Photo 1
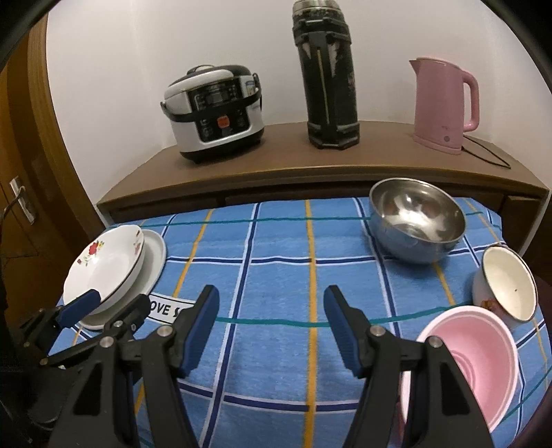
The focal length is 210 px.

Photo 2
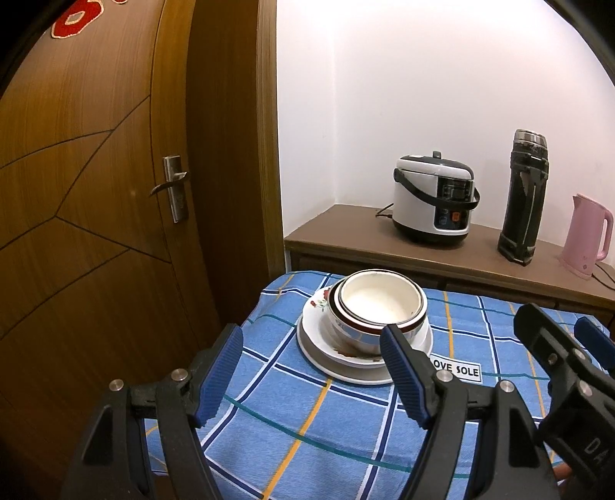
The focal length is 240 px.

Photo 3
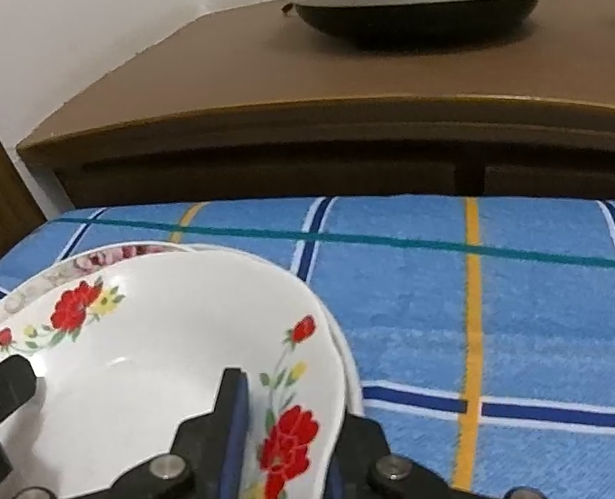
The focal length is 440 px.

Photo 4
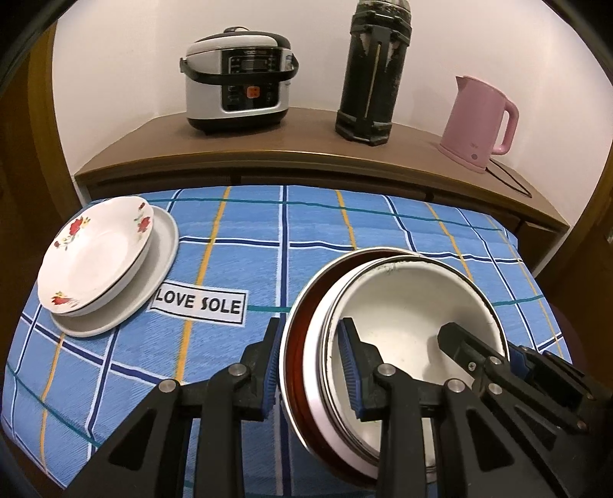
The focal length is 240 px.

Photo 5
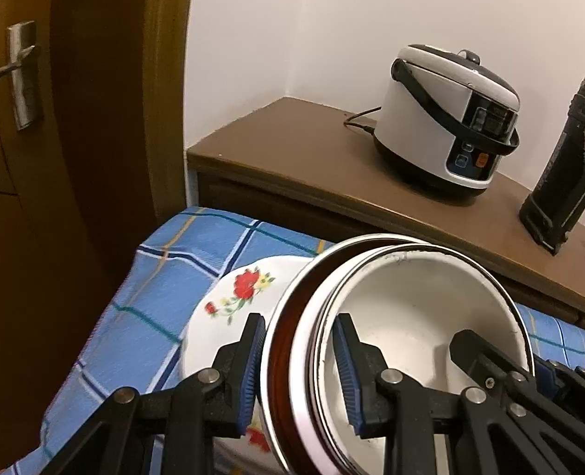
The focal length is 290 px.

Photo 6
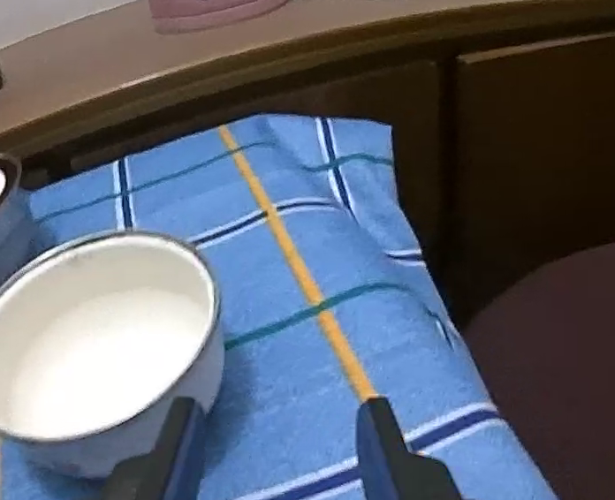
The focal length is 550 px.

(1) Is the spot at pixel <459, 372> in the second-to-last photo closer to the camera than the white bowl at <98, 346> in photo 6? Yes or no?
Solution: Yes.
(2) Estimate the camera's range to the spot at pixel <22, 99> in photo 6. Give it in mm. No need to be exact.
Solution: 417
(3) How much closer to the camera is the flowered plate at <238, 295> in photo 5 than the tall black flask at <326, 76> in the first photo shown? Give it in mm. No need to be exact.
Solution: 54
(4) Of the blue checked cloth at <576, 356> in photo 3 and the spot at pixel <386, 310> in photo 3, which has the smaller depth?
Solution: blue checked cloth at <576, 356> in photo 3
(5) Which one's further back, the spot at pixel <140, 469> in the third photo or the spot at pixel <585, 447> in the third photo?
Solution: spot at pixel <585, 447> in the third photo
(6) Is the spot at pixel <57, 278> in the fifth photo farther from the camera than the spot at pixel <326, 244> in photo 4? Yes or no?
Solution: Yes.
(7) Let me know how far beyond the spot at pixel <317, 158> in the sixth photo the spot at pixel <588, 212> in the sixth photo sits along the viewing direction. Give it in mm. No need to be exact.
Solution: 260
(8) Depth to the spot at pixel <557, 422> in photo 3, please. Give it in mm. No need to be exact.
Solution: 128
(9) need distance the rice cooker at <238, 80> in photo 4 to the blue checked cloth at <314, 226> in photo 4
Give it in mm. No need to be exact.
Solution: 279
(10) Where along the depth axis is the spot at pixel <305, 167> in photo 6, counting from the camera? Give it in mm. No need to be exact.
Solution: 383
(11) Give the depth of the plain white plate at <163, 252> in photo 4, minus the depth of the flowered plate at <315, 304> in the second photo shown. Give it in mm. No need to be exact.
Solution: -123
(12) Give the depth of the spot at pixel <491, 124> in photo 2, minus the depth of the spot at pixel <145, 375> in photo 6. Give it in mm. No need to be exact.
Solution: 298
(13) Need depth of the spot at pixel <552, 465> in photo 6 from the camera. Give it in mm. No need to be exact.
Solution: 288
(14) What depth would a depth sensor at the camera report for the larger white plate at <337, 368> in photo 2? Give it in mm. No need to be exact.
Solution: 266
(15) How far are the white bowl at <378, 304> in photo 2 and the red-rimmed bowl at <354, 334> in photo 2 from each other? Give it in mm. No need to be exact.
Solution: 75
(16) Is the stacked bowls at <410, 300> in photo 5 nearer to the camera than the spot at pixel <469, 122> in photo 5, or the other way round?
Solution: stacked bowls at <410, 300> in photo 5
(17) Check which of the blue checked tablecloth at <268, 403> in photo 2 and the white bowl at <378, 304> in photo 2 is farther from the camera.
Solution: white bowl
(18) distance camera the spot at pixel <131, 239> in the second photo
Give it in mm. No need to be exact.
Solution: 380
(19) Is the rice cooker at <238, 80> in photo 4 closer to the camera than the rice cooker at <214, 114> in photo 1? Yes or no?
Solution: Yes.
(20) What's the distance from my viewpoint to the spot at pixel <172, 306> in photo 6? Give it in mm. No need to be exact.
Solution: 226
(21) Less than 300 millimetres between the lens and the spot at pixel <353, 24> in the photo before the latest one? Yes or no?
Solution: No.
